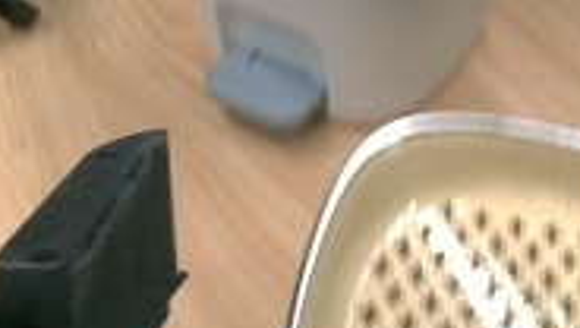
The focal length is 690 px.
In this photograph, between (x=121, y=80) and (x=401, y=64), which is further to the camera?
(x=121, y=80)

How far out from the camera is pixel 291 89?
389mm

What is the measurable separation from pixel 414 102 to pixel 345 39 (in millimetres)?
76

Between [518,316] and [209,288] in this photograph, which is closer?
[518,316]

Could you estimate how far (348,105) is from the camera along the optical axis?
39.4cm

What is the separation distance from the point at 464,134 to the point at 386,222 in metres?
0.04

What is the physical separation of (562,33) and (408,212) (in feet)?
0.91

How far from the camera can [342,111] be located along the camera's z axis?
401mm

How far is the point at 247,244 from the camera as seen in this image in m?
0.36

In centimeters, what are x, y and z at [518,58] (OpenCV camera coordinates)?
(15.1, -7.0, 44.0)

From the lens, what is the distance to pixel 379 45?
0.35 m

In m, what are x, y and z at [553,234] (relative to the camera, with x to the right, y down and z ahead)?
(0.094, 0.025, 0.239)

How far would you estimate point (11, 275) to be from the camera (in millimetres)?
68

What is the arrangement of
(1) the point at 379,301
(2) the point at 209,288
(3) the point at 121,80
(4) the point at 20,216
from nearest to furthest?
(1) the point at 379,301 < (2) the point at 209,288 < (4) the point at 20,216 < (3) the point at 121,80

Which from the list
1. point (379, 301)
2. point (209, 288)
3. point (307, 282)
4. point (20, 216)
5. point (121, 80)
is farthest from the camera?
point (121, 80)

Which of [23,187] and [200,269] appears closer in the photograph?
[200,269]

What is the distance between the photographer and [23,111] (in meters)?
0.43

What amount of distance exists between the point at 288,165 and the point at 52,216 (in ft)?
1.05

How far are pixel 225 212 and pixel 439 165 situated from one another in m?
0.16

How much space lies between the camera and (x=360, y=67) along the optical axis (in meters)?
0.37

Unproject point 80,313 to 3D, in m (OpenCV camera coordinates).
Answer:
(-0.020, 0.014, 0.069)

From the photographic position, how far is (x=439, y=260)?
0.23m

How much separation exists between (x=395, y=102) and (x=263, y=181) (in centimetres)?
8.9
